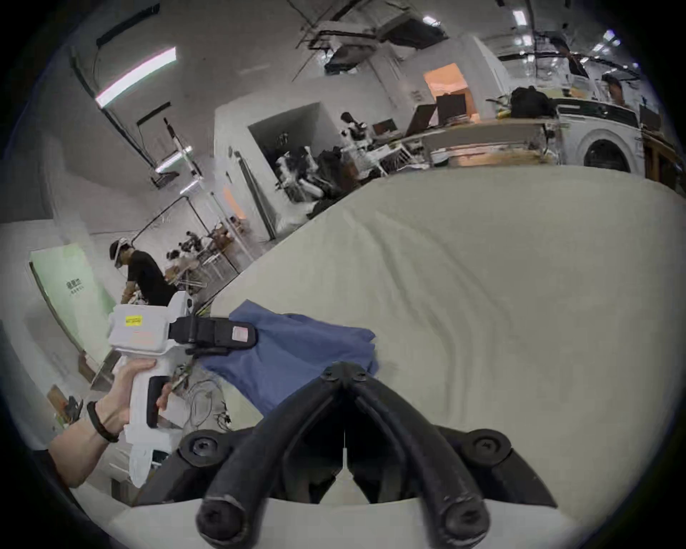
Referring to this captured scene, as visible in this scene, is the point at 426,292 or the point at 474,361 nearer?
the point at 474,361

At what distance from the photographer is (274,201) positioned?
368.4cm

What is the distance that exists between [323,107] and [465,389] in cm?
546.2

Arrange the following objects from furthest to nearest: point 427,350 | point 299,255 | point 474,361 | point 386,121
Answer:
point 386,121 → point 299,255 → point 427,350 → point 474,361

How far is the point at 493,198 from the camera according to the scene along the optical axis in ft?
1.29

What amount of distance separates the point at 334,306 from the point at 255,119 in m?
4.60

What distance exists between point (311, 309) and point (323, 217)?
59.6 cm

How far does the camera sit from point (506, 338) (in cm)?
16.3

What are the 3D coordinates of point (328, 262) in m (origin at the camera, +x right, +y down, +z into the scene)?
(-0.035, -0.031, 0.491)

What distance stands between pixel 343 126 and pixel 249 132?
222.6 cm

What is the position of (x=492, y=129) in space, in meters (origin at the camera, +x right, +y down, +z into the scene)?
(0.714, -0.692, 0.626)

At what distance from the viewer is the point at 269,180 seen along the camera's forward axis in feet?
11.67

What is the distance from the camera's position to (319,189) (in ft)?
9.01

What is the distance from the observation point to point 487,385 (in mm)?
141

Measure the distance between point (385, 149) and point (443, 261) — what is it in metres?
2.01

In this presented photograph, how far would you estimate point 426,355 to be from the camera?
0.20 m

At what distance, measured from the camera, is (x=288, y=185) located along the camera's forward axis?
288.5 cm

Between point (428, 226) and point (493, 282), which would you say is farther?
point (428, 226)

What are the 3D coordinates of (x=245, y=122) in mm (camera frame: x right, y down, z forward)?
(-1965, -3077, 3023)

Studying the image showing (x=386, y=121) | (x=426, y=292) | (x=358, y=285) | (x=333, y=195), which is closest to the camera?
(x=426, y=292)

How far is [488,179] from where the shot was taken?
508mm

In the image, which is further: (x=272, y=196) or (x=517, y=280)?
(x=272, y=196)

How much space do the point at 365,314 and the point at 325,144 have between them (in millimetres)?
5409
